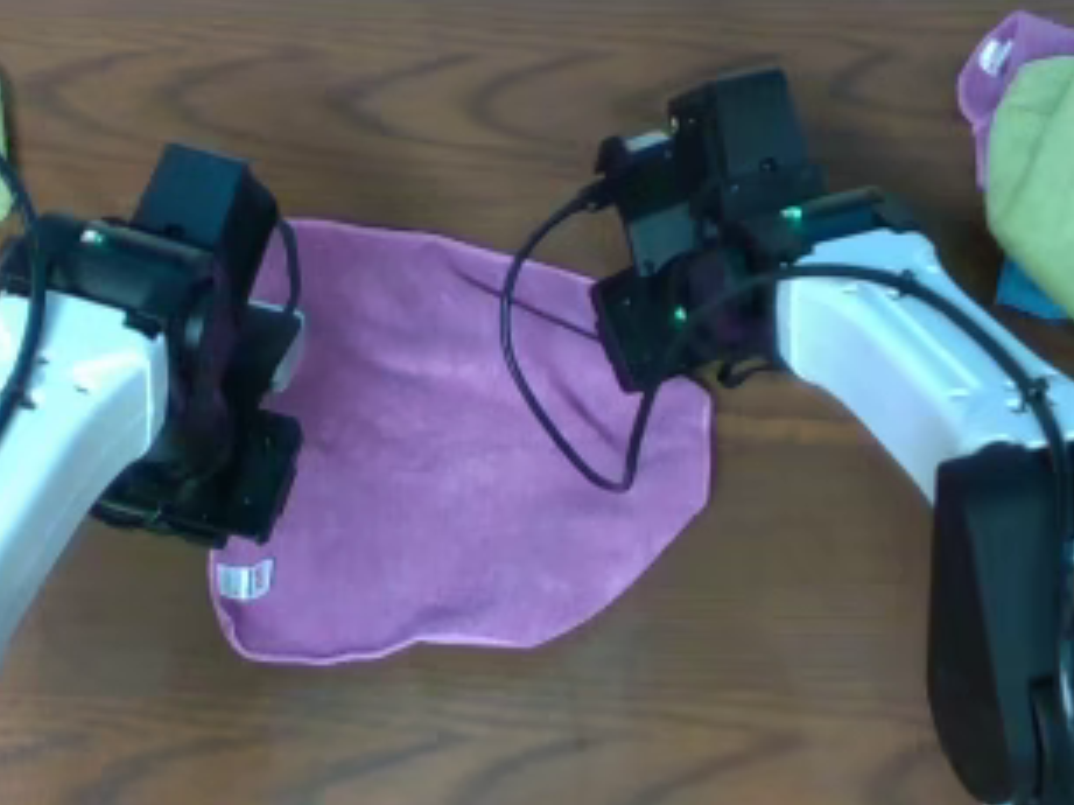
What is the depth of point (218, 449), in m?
0.72
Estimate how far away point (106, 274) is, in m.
0.59
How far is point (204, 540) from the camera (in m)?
0.78
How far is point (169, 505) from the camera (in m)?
0.75
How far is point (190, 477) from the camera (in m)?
0.72
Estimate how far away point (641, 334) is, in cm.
87.2
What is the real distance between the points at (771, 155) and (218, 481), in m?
0.30
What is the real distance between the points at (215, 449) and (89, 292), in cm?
15.1
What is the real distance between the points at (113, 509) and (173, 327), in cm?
20.2
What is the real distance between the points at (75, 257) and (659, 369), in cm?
38.1
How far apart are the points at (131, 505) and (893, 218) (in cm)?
37.1
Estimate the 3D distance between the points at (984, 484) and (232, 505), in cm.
36.3
